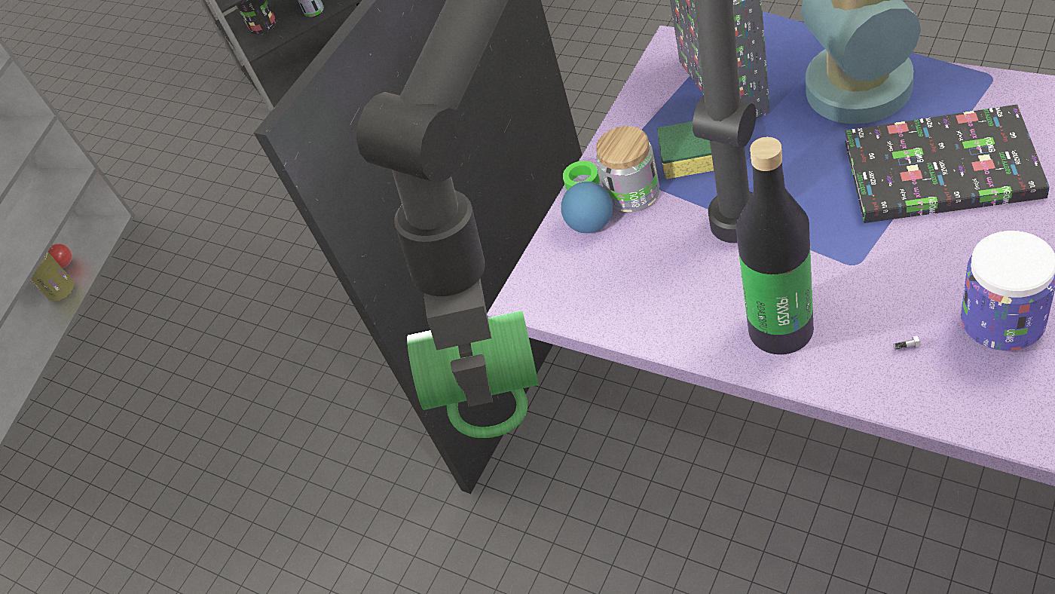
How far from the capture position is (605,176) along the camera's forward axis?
1.409 meters

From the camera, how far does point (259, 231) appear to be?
8.302 feet

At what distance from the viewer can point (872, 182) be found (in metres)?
1.361

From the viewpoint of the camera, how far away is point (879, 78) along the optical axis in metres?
1.430

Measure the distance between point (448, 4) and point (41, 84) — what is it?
2774 millimetres

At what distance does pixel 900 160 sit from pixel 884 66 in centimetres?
12.6

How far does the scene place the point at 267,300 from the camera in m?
2.386

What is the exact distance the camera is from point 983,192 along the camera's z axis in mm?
1310

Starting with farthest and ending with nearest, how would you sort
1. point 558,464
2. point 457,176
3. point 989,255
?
1. point 558,464
2. point 457,176
3. point 989,255

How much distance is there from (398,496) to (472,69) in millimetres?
1360

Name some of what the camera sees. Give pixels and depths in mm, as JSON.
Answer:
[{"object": "mug", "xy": [501, 369], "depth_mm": 907}]

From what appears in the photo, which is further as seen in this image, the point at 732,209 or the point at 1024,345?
the point at 732,209

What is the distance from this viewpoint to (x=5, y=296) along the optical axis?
2.322 metres

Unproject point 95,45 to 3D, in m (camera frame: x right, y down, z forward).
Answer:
(-1.284, -0.747, 3.201)

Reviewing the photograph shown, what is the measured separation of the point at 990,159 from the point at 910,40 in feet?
0.596

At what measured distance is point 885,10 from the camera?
4.345 ft

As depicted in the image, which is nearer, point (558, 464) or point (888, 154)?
point (888, 154)

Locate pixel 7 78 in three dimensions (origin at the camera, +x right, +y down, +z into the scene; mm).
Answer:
(-1127, -474, 2334)
